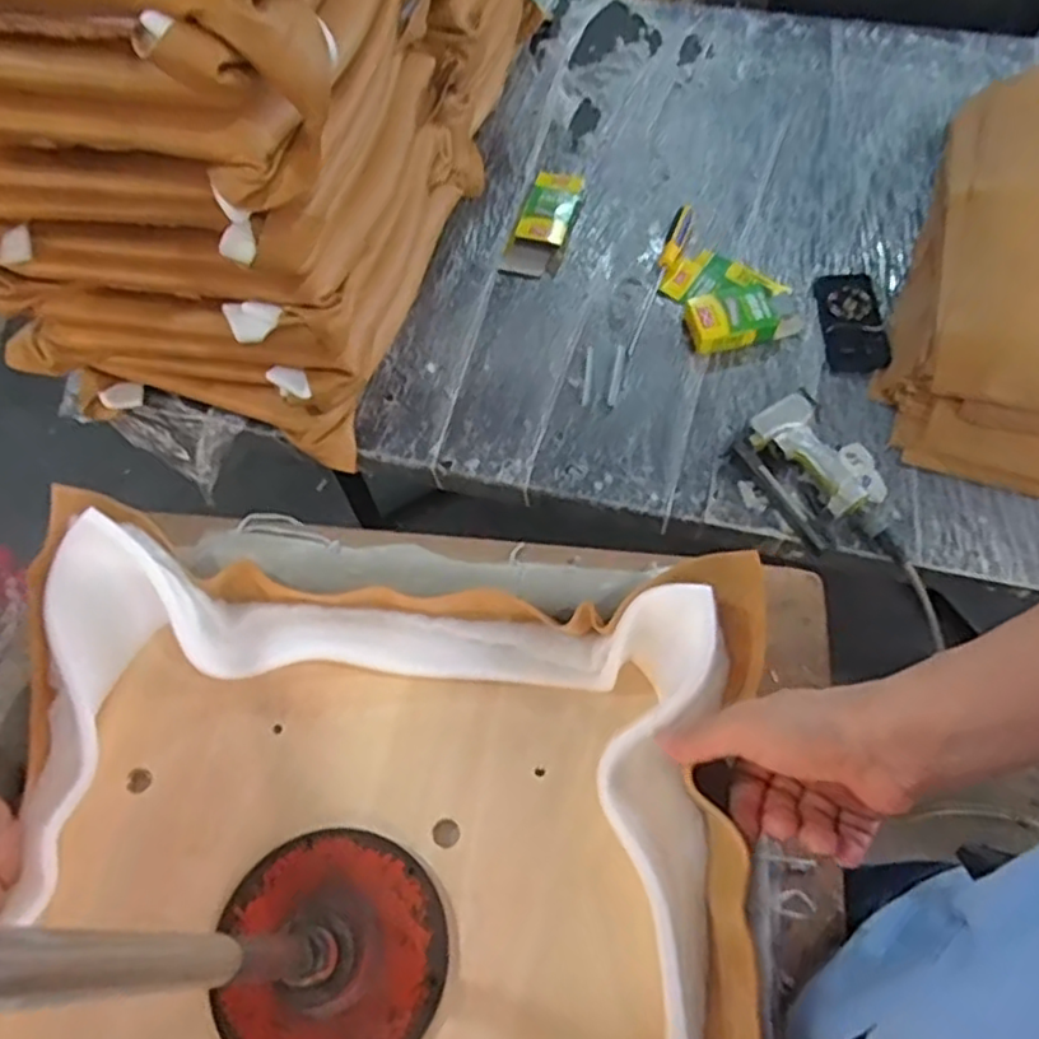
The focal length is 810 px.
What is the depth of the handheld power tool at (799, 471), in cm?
102.6
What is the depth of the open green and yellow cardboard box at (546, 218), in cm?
124.0
